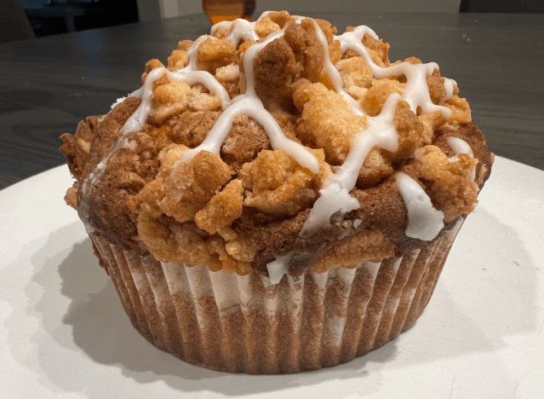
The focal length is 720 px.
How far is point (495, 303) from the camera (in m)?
0.17
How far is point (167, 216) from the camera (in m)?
0.14
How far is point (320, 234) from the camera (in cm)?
13.6
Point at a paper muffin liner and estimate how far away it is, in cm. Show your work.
Pixel: (275, 310)
Endpoints: (127, 313), (426, 305)
Size in the image = sqrt((426 - 127)^2 + (313 - 305)^2) = 299 px
Actual size: about 6.5 cm
Depth = focal length * actual size / size in the image = 720 * 6.5 / 299 = 15.7 cm
